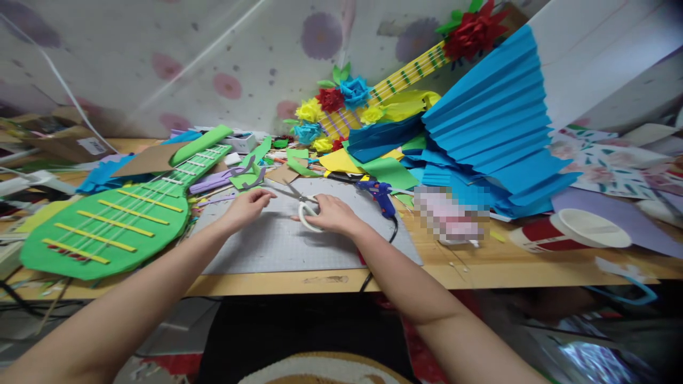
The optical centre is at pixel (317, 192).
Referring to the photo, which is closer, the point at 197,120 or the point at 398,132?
the point at 398,132

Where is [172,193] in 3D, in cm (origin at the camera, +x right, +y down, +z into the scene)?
(-31.7, 0.3, 37.1)

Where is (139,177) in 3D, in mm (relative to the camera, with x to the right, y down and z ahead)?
(-431, -48, 412)

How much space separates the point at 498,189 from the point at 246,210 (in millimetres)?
561

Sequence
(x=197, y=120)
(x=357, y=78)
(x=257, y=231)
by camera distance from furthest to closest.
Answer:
(x=197, y=120), (x=357, y=78), (x=257, y=231)

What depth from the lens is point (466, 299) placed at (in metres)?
0.803

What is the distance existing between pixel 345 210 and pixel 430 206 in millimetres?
218

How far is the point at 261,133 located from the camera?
1.948 ft

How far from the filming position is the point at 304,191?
17.39 inches

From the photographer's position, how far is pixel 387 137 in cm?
48.7

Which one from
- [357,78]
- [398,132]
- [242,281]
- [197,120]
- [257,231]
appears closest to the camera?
[242,281]

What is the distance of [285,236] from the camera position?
1.147 feet

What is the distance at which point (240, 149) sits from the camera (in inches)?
20.32

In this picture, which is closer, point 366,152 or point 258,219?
point 258,219

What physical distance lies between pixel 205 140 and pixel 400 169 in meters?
0.532

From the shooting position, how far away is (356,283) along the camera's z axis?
0.956 feet

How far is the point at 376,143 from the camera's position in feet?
1.630

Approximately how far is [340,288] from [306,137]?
20.09 inches

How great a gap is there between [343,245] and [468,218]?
0.257 metres

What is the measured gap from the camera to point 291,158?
18.98 inches

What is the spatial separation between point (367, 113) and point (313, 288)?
1.833 feet

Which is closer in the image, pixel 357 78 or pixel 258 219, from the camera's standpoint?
pixel 258 219

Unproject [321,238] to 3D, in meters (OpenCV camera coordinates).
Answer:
(0.010, 0.128, 0.349)
